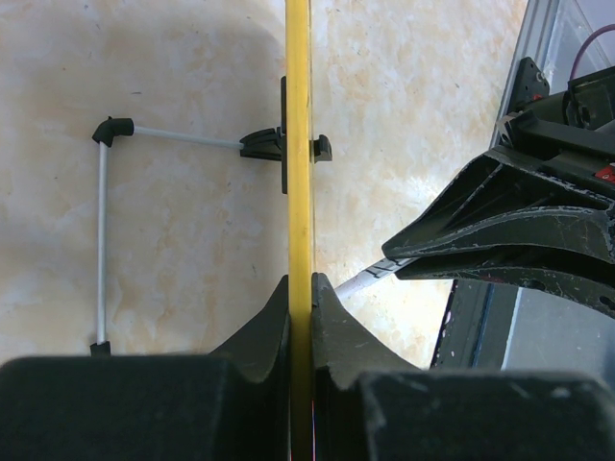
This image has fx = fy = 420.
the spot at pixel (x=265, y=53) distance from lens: 32.7 cm
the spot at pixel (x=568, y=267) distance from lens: 18.0 cm
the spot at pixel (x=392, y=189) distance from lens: 40.7 cm
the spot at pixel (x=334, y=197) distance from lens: 36.2 cm
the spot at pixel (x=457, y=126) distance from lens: 47.7 cm
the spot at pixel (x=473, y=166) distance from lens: 23.0 cm
